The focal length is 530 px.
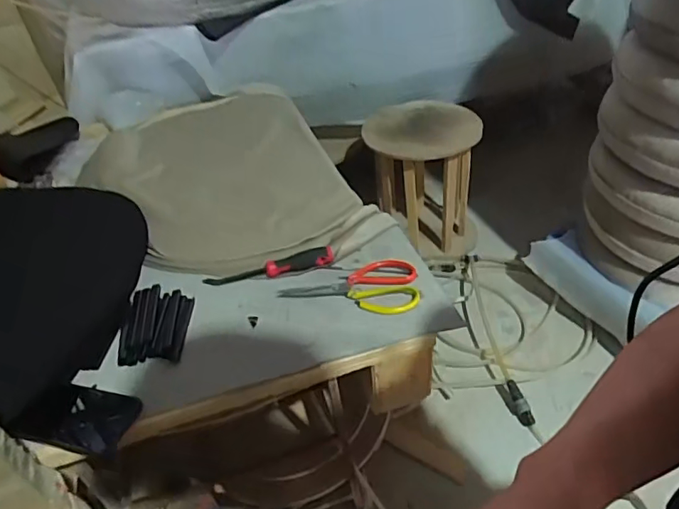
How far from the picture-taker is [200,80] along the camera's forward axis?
4.549 feet

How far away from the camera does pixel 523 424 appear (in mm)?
1094

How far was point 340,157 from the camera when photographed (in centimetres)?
169.3

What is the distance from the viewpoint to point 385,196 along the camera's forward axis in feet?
5.190

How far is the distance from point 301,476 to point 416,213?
90.2 cm

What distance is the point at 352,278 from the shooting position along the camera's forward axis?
783mm

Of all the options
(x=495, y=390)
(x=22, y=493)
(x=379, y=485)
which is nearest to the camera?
(x=22, y=493)

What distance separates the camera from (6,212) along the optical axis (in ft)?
3.485

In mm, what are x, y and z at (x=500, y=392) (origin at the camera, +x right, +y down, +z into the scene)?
(352, 302, 1138)

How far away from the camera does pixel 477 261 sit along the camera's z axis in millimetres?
1458

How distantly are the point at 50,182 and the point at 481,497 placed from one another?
1.081 m

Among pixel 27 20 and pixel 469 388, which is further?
pixel 27 20

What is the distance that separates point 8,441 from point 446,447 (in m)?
0.817

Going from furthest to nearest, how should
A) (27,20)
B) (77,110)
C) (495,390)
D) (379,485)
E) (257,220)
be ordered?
(27,20) > (77,110) > (495,390) > (379,485) > (257,220)

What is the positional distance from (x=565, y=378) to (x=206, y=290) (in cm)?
80.9

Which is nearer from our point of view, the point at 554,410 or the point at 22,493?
the point at 22,493

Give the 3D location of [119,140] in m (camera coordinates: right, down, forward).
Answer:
(-0.481, -0.250, 1.186)

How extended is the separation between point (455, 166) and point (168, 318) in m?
0.812

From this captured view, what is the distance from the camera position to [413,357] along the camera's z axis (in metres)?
0.710

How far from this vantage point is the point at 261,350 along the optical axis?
2.288 feet

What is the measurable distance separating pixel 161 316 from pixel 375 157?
2.596 feet

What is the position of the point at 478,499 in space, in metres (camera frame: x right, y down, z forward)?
(0.273, 0.479, 1.022)

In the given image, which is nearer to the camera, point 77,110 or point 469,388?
point 469,388
